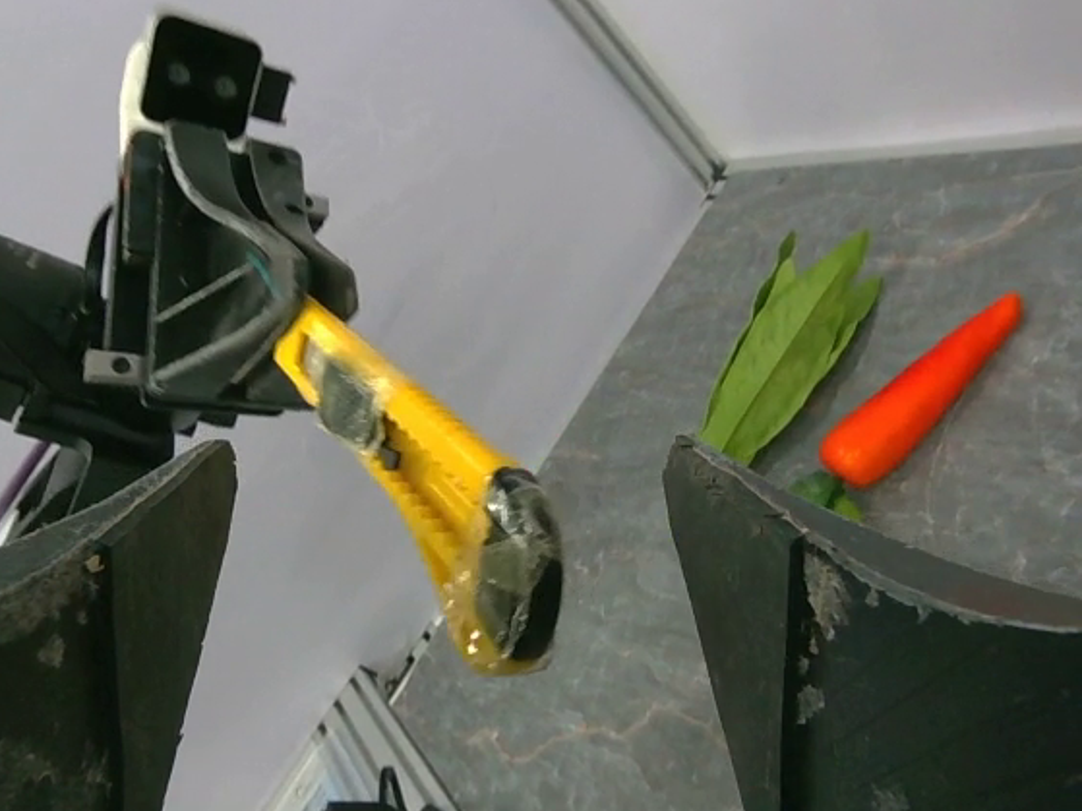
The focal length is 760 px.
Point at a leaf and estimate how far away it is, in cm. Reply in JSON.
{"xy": [782, 357], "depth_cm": 59.4}
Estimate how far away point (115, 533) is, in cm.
9.9
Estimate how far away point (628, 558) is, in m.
0.658
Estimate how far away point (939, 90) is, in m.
0.643
